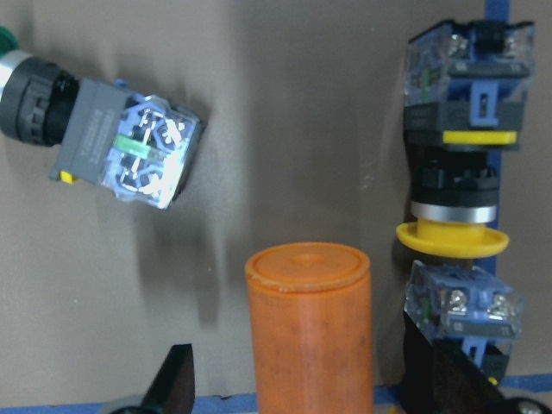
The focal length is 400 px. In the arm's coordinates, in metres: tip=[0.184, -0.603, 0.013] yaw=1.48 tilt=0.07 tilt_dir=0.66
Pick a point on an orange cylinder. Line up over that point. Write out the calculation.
Orange cylinder: pixel (307, 288)
Going straight down, the gripper lands at: (309, 351)
Gap right in the image ≈ -0.003 m
Gap up in the image ≈ 0.037 m
Image right, in the arm's axes = (cos(yaw), sin(yaw)) = (cos(1.48), sin(1.48)) = (0.091, 0.996)
Image up, in the arm's axes = (-sin(yaw), cos(yaw)) = (-0.996, 0.091)
Move = gap right · image right + gap up · image up = -0.003 · (0.091, 0.996) + 0.037 · (-0.996, 0.091) = (-0.037, 0.000) m
Target = tip + move = (0.184, -0.603) + (-0.037, 0.000) = (0.147, -0.603) m
Distance to move = √((-0.037)² + 0.000²) = 0.037 m
Lined up already (within 0.02 m)? 0.037 ≥ 0.02, so no
